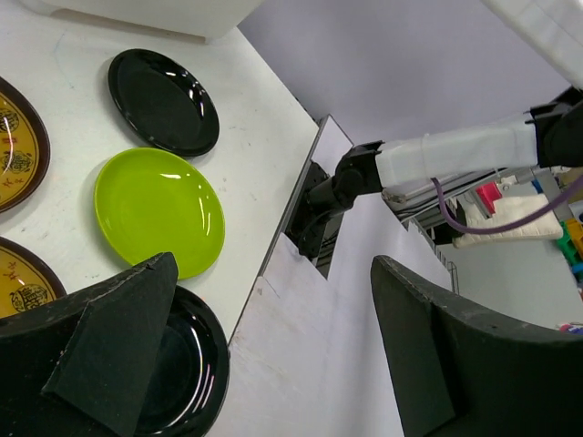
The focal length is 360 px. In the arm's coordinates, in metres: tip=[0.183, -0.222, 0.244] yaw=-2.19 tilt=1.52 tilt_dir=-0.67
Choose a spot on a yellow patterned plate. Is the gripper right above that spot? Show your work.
Yellow patterned plate: at (29, 284)
Spot straight below the gripper: (72, 359)
Error right in the image ≈ -0.050 m
Error up in the image ≈ 0.044 m
Image right, in the arm's axes = (cos(yaw), sin(yaw)) = (cos(-2.19), sin(-2.19)) = (-0.580, -0.814)
Image up, in the arm's axes = (-sin(yaw), cos(yaw)) = (0.814, -0.580)
Move = error right × image right + error up × image up = -0.050 × (-0.580, -0.814) + 0.044 × (0.814, -0.580) = (0.065, 0.015) m
New position = tip + move = (0.183, -0.222) + (0.065, 0.015) = (0.248, -0.207) m
Length of the move = √(0.065² + 0.015²) = 0.067 m
Lined up (within 0.02 m)? 0.067 ≥ 0.02, so no
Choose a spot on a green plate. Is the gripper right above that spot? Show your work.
Green plate: at (157, 205)
Spot straight below the gripper: (72, 359)
Error right in the image ≈ 0.028 m
Error up in the image ≈ 0.165 m
Image right, in the arm's axes = (cos(yaw), sin(yaw)) = (cos(-2.19), sin(-2.19)) = (-0.580, -0.814)
Image up, in the arm's axes = (-sin(yaw), cos(yaw)) = (0.814, -0.580)
Move = error right × image right + error up × image up = 0.028 × (-0.580, -0.814) + 0.165 × (0.814, -0.580) = (0.118, -0.118) m
New position = tip + move = (0.183, -0.222) + (0.118, -0.118) = (0.301, -0.340) m
Length of the move = √(0.118² + (-0.118)²) = 0.167 m
Lined up (within 0.02 m)? 0.167 ≥ 0.02, so no
